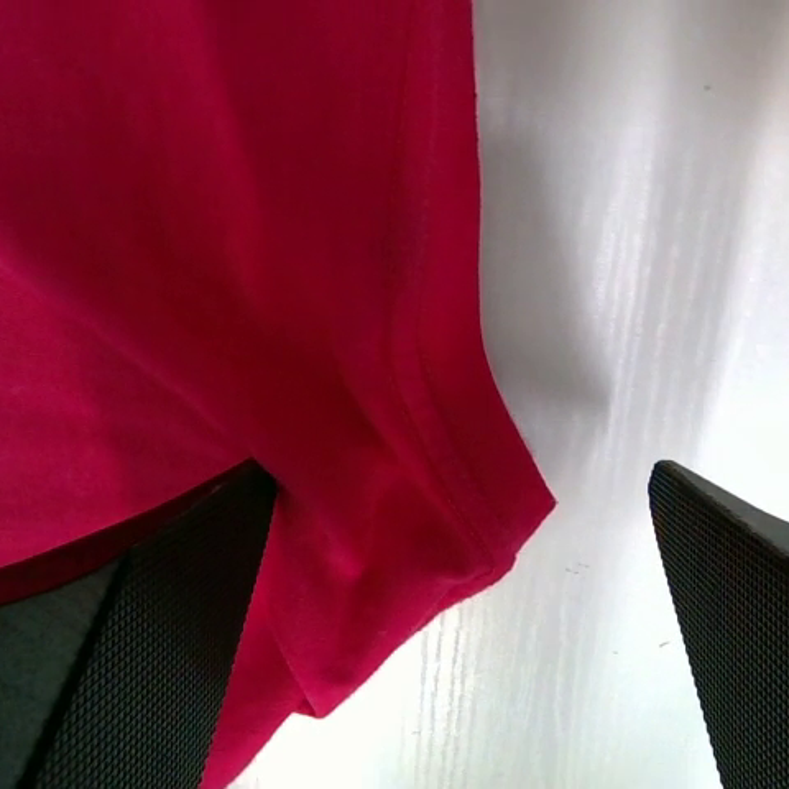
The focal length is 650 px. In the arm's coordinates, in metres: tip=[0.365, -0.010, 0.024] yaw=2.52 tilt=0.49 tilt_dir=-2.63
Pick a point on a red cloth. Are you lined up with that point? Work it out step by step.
Red cloth: at (209, 201)
Going straight down, the gripper lands at: (455, 467)
Offset right in the picture: about -0.046 m
Offset up in the picture: about 0.061 m
Picture right, in the arm's axes = (cos(yaw), sin(yaw)) = (cos(2.52), sin(2.52)) = (-0.813, 0.582)
Picture up, in the arm's axes = (-sin(yaw), cos(yaw)) = (-0.582, -0.813)
Move = offset right * picture right + offset up * picture up = -0.046 * (-0.813, 0.582) + 0.061 * (-0.582, -0.813) = (0.002, -0.076) m
Goal = tip + move = (0.365, -0.010) + (0.002, -0.076) = (0.367, -0.086) m
Length of the move = sqrt(0.002^2 + (-0.076)^2) = 0.076 m
Lined up (within 0.02 m)? 0.076 >= 0.02, so no
